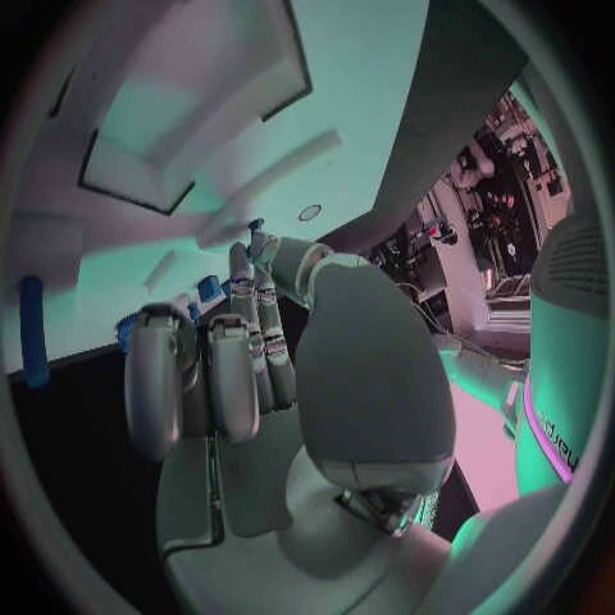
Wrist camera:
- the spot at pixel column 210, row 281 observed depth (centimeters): 16.0
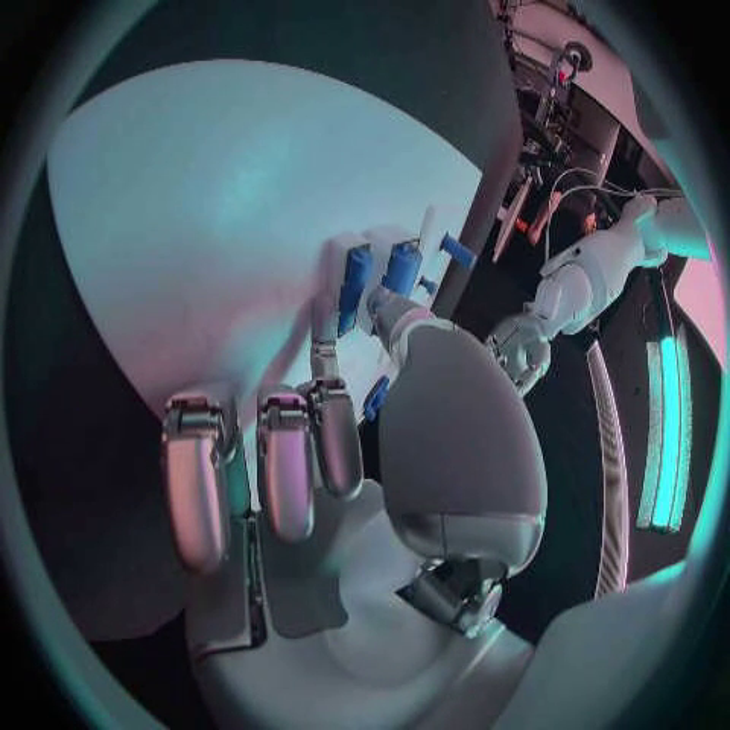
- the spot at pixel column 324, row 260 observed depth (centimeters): 11.5
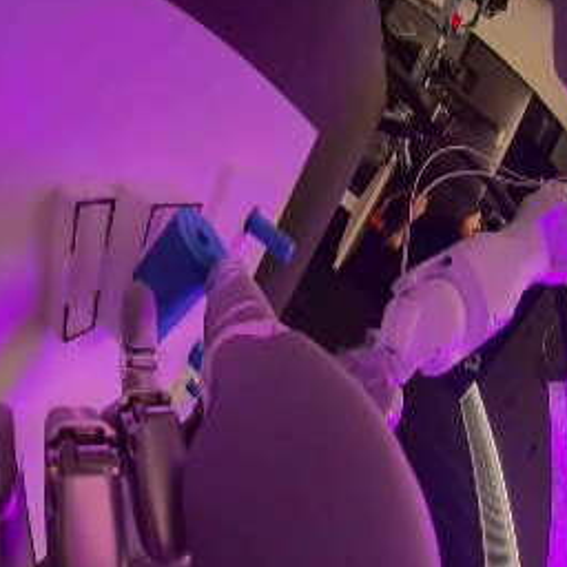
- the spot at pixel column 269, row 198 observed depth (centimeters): 28.2
